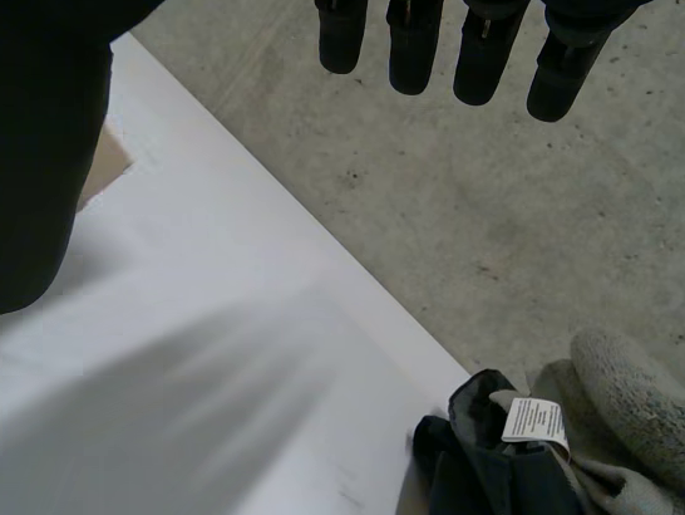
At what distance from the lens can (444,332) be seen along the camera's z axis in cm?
65.2

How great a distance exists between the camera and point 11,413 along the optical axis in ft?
0.585

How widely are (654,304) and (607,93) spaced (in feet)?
0.807

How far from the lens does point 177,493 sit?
0.205m

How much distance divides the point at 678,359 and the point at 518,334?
0.176 metres

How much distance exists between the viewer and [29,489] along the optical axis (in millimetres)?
164

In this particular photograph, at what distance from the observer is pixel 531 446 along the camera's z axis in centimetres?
26.8

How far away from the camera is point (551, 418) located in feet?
0.951

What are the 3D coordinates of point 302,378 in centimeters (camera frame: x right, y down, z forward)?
(-2.8, 8.4, 34.0)

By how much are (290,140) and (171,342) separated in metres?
0.447

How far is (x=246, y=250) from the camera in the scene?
429mm

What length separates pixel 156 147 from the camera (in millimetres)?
455

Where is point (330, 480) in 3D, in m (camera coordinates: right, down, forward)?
(-0.007, 0.129, 0.281)

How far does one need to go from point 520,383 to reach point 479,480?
0.415 metres

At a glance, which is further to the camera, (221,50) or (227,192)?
(221,50)

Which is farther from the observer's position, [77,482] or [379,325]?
[379,325]

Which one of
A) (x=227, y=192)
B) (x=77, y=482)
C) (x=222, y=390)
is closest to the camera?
(x=77, y=482)
